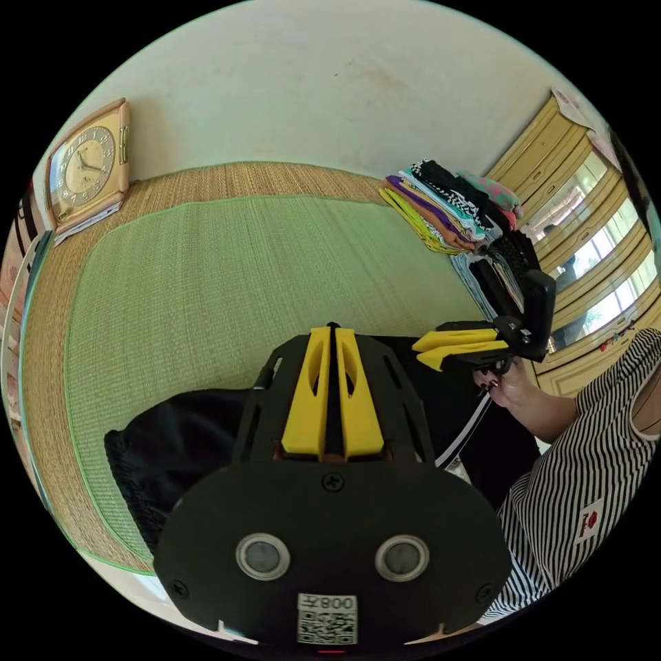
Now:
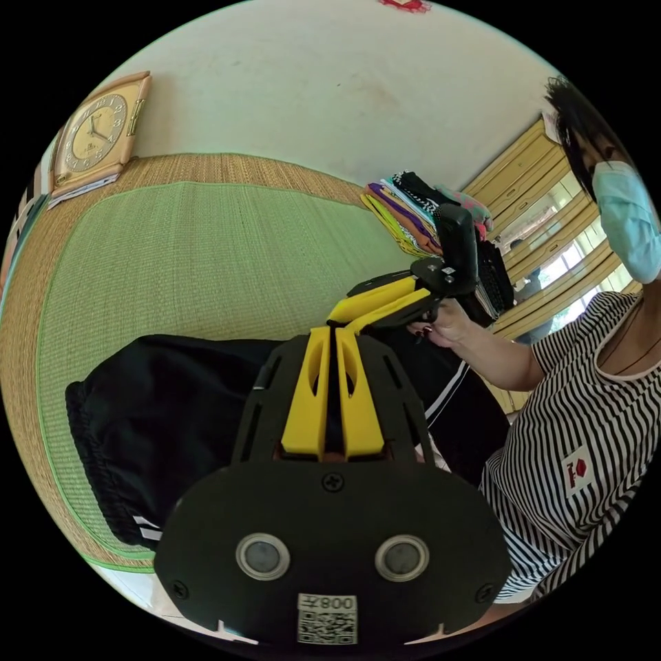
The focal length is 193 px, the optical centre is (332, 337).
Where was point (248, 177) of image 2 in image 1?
[255, 187]
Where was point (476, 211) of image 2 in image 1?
[504, 198]
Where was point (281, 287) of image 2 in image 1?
[296, 315]
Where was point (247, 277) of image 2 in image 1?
[259, 307]
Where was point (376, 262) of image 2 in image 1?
[400, 269]
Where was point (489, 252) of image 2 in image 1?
[521, 242]
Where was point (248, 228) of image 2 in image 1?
[257, 249]
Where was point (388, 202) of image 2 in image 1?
[409, 196]
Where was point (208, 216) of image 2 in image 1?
[214, 241]
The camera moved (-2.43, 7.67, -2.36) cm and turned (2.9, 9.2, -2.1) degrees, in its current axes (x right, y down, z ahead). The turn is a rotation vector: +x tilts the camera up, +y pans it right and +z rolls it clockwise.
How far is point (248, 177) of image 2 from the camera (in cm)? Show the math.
Same point in image 1: (255, 187)
Lens distortion: too large to triangulate
Estimated depth ≈ 50.5 cm
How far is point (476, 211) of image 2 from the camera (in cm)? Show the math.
Same point in image 1: (504, 198)
Lens distortion: too large to triangulate
Estimated depth ≈ 85.1 cm
